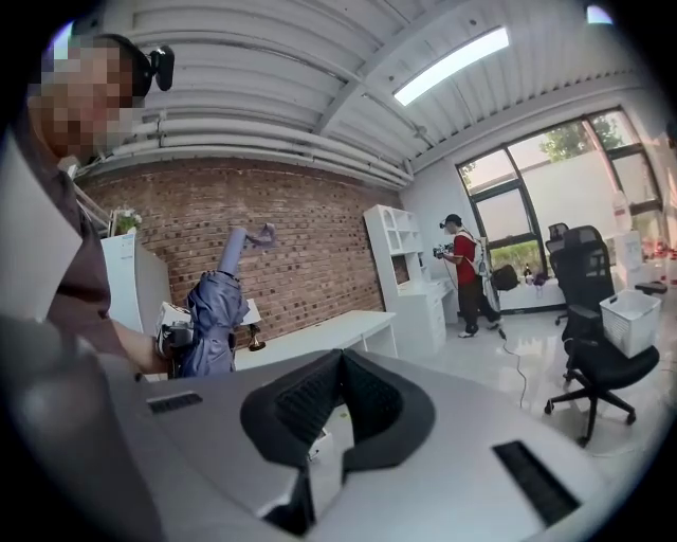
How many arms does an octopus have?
An octopus has eight arms.
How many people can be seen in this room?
Two people.
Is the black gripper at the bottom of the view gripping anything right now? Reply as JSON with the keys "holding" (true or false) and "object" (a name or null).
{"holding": false, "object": null}
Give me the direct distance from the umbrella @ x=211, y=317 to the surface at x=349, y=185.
2.36 m
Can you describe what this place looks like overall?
It is a bright indoor workspace with a brick wall, a white corrugated ceiling and large windows. There are white desks and shelves, black office chairs and a shiny pale floor. Someone stands close by on the left, and someone in a red top stands farther back near the windows.
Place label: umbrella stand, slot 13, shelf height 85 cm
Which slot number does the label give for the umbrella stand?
The label gives slot 13.
